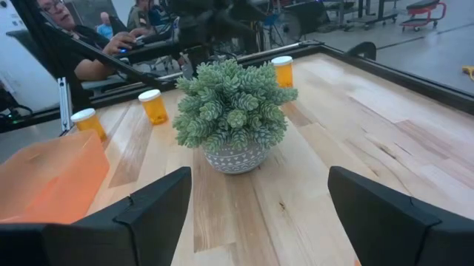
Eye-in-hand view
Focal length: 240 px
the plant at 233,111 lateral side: left
